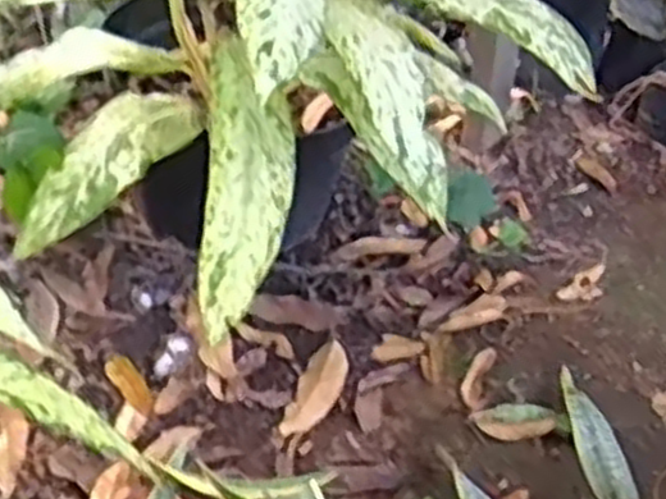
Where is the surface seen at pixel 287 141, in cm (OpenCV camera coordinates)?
(-4.0, -9.7, 91.5)

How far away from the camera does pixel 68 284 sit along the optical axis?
3.808 ft

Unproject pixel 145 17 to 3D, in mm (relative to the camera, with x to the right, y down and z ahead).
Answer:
(-196, -246, 1092)

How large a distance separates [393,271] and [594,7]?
0.544 m

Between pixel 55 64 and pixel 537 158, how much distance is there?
2.238 ft

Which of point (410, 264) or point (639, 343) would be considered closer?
point (639, 343)

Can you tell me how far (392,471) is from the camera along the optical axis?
1.022m

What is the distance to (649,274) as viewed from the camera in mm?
1249

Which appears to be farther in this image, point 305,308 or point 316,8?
point 305,308

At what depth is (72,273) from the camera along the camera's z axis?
117.4cm

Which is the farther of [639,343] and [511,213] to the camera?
[511,213]

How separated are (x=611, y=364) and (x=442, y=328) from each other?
0.650 ft

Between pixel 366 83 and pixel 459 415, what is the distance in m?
0.418

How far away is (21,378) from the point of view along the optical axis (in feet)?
2.072

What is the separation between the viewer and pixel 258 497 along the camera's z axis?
3.265 feet

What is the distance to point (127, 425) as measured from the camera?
3.475ft

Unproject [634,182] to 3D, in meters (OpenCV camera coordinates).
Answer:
(0.431, -0.096, 1.401)

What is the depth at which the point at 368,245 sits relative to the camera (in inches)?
49.06

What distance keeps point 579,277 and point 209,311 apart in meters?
0.519

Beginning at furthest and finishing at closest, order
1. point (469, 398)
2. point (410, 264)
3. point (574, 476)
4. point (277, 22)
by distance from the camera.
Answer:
1. point (410, 264)
2. point (469, 398)
3. point (574, 476)
4. point (277, 22)

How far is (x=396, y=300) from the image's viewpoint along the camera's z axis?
122.1 cm

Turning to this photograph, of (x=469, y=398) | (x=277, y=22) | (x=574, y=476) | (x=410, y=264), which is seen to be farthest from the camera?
(x=410, y=264)

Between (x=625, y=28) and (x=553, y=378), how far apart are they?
1.997ft
